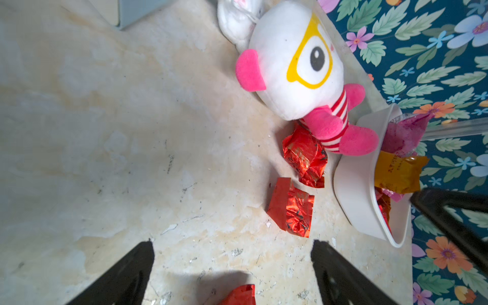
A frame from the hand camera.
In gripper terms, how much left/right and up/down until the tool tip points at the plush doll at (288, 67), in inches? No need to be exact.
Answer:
Right by 2 in; up by 3 in.
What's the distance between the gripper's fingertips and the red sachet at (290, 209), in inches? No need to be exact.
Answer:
5 in.
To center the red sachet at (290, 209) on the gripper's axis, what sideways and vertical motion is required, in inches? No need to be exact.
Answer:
Right by 2 in; down by 2 in.
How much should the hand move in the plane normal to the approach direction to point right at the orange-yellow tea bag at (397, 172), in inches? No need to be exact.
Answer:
Right by 9 in; down by 2 in.
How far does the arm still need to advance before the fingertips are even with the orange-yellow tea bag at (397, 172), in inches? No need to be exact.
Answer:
6 in.
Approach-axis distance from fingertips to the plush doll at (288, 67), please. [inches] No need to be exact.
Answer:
4 in.
